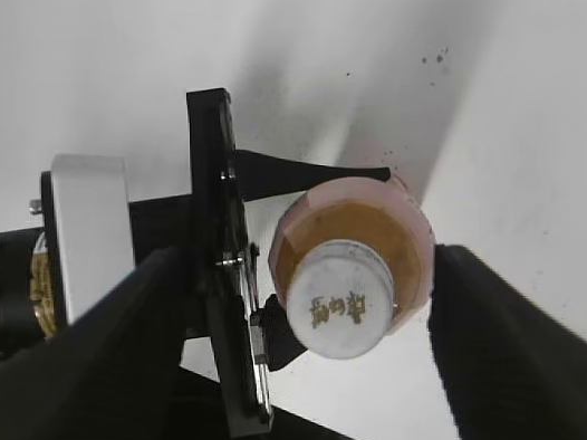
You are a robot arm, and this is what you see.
[request] How much more must the gripper move forward for its fingers to be level with the white cap, in mm? Roughly is fine.
[reply] 21 mm.
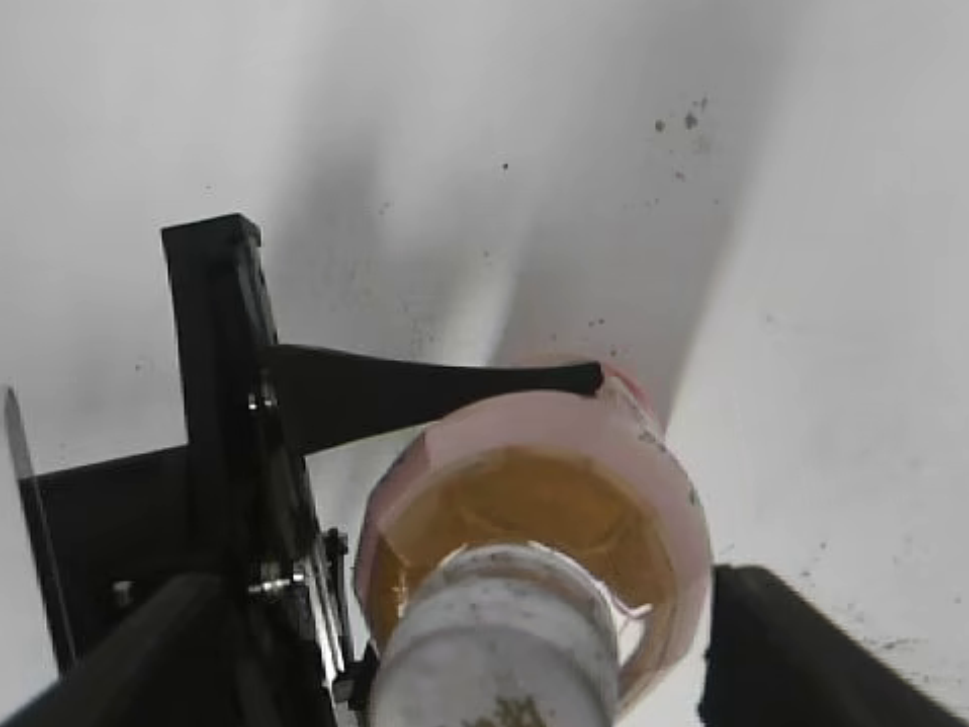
[request] How much more must the gripper move forward for its fingers to be level with the bottle, in mm? Roughly is fine.
[reply] 6 mm.
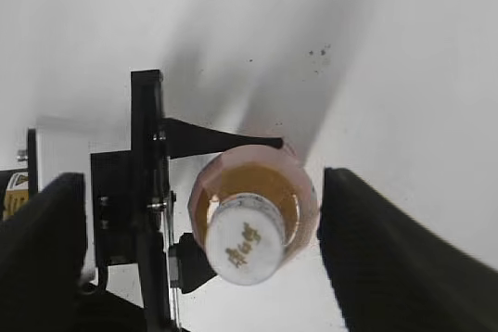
[request] How much more must the gripper move forward for its fingers to be level with the bottle, in mm? Roughly is fine.
[reply] 40 mm.
